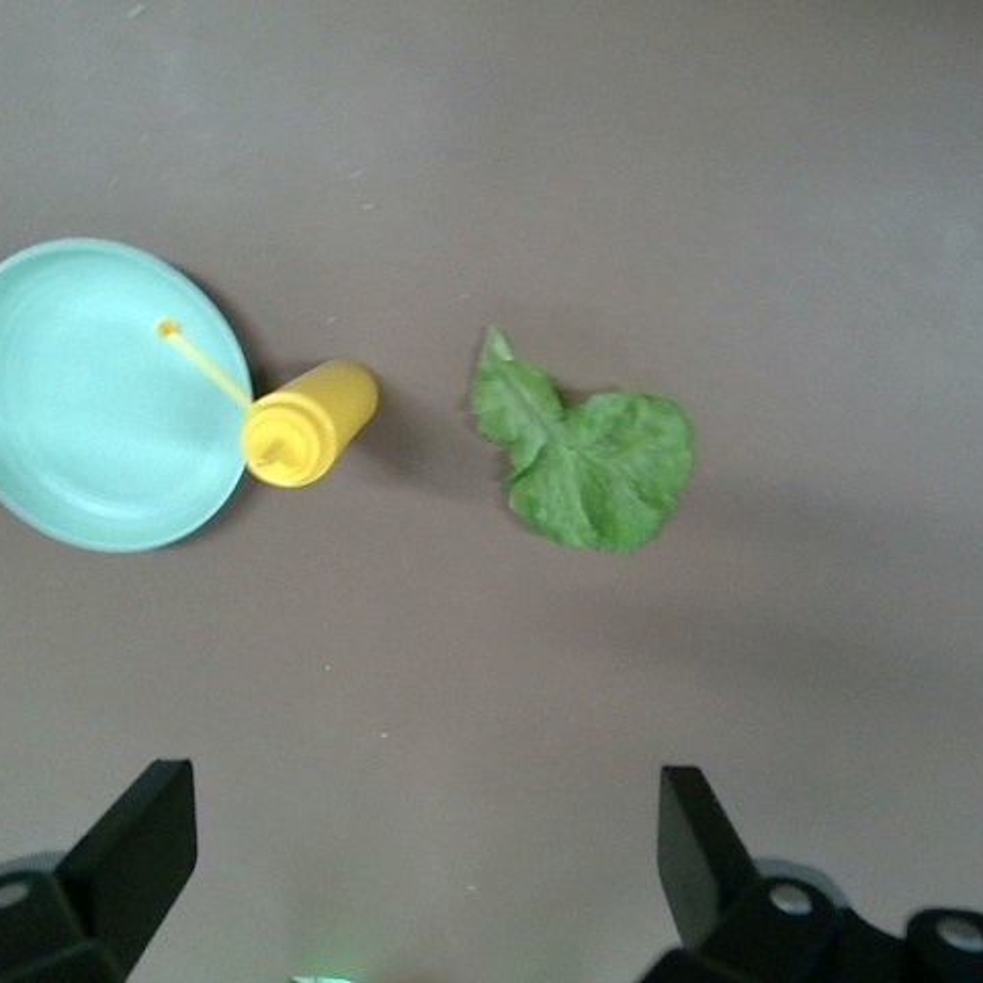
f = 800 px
The lettuce leaf lies roughly 14.6 inches from the fingertips.
The horizontal and vertical correction to target the yellow squeeze bottle is 2.9 inches to the left and 2.7 inches up.
In the gripper's forward direction, the gap from the tips to the yellow squeeze bottle measures 8.7 inches.
